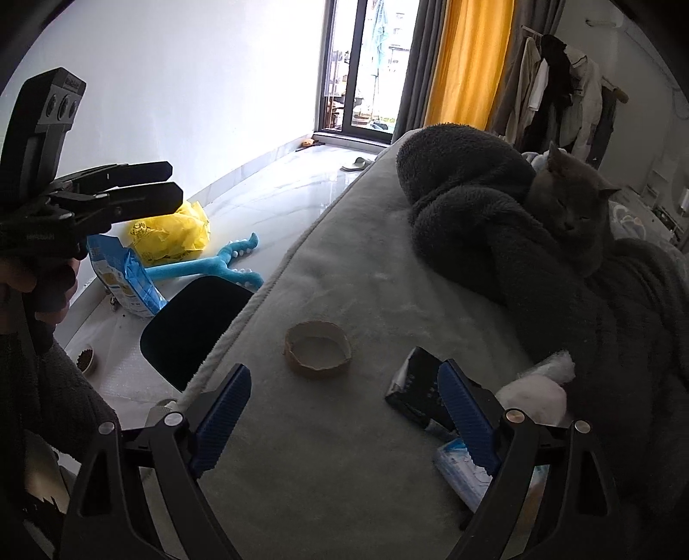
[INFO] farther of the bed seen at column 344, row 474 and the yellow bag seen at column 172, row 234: yellow bag
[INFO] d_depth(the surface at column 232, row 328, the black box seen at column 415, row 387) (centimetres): 4.4
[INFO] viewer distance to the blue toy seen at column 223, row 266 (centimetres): 84.1
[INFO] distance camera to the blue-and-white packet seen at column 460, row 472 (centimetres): 12.5
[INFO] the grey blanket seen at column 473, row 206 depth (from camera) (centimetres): 24.5
